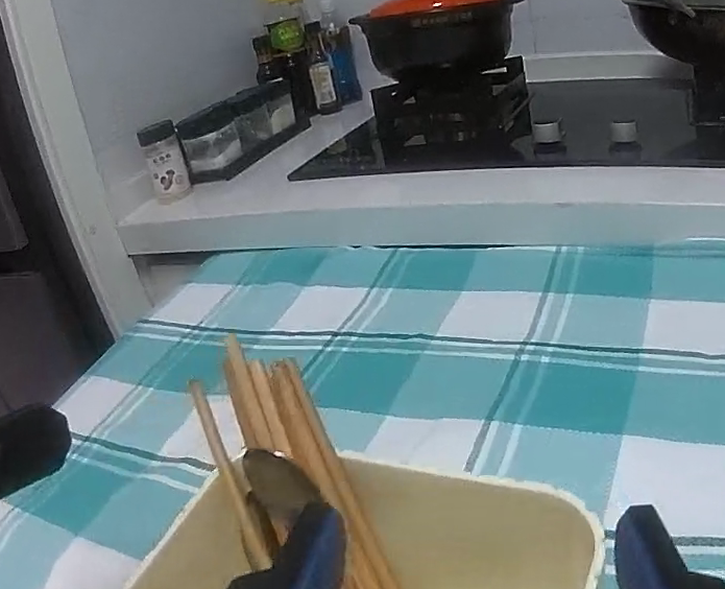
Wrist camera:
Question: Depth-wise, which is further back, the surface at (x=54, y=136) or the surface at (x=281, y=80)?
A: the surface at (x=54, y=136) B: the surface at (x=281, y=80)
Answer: B

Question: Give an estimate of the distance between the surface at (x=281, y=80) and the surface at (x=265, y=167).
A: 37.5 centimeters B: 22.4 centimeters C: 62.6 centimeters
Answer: B

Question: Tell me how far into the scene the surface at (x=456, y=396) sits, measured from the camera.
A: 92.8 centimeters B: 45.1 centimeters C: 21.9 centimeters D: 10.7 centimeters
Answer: B

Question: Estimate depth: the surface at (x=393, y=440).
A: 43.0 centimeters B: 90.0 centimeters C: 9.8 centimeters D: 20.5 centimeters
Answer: A

